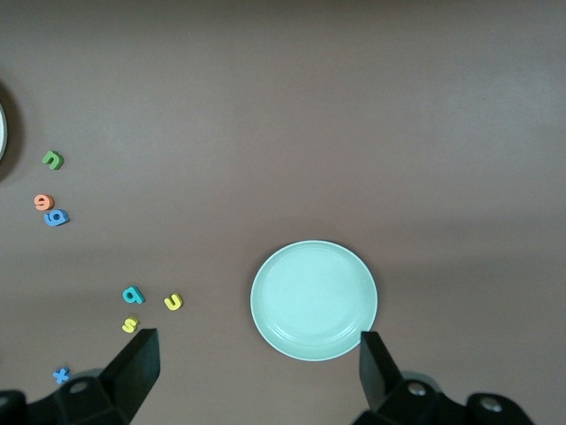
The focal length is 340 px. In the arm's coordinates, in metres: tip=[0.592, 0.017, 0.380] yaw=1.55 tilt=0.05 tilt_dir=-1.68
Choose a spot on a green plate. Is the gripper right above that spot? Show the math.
Green plate: at (315, 299)
Where the gripper would land: (289, 224)
Error right in the picture ≈ 0.042 m
Error up in the picture ≈ -0.123 m
Picture right, in the arm's axes = (cos(yaw), sin(yaw)) = (cos(1.55), sin(1.55)) = (0.021, 1.000)
Picture up, in the arm's axes = (-sin(yaw), cos(yaw)) = (-1.000, 0.021)
Move = error right × picture right + error up × picture up = 0.042 × (0.021, 1.000) + (-0.123) × (-1.000, 0.021) = (0.124, 0.039) m
Target = tip + move = (0.592, 0.017) + (0.124, 0.039) = (0.716, 0.056) m
Distance to move = √(0.124² + 0.039²) = 0.130 m
Lined up (within 0.02 m)? 0.130 ≥ 0.02, so no
